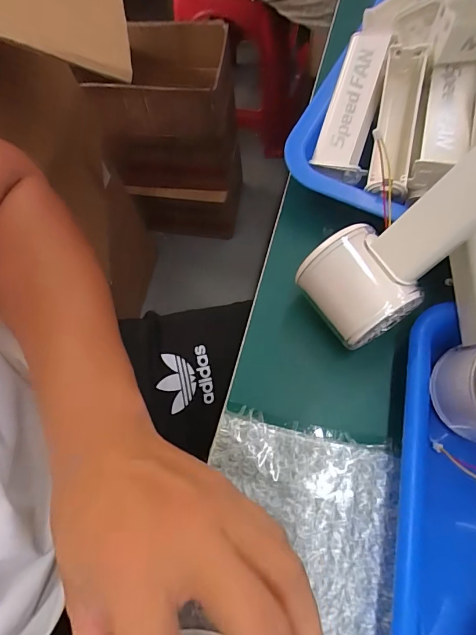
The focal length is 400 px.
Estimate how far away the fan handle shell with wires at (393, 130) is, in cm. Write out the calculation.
Opposite edges: (420, 45), (394, 196)
True size ≈ 10.6 cm
Apparent size = √((420 − 394)² + (196 − 45)²) = 153 px
Depth = focal length × true size ÷ apparent size = 400 × 10.6 ÷ 153 = 27.7 cm
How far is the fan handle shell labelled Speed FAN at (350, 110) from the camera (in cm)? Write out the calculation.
Opposite edges: (374, 32), (333, 169)
True size ≈ 10.3 cm
Apparent size = √((374 − 333)² + (169 − 32)²) = 143 px
Depth = focal length × true size ÷ apparent size = 400 × 10.3 ÷ 143 = 28.8 cm
